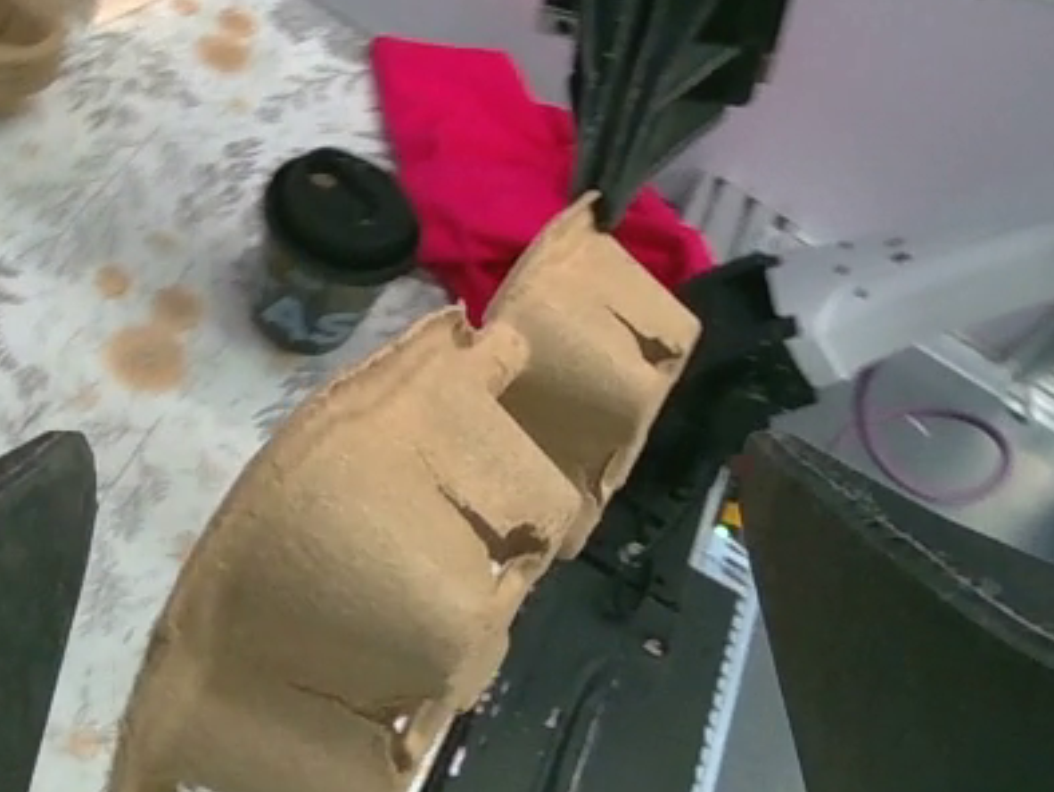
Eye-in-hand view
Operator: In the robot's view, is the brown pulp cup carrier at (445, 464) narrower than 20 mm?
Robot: no
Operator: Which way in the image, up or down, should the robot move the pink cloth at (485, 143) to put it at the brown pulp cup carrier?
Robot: down
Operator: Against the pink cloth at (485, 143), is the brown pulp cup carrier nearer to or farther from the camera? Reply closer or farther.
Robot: closer
